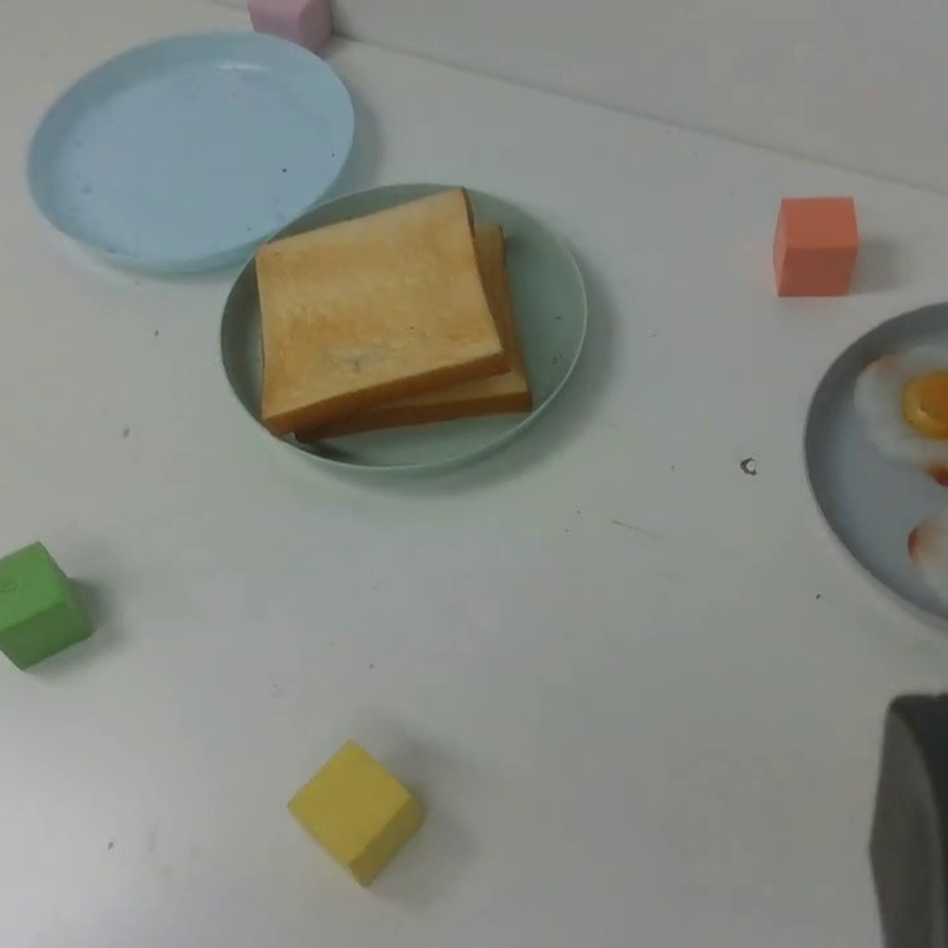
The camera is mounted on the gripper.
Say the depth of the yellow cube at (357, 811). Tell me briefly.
Estimated at 45.5cm.
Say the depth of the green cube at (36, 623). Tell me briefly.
Estimated at 51.3cm.
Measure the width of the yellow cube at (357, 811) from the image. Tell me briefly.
Looks like 4.4cm.
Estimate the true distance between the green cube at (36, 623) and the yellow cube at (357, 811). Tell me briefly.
About 16.9cm apart.
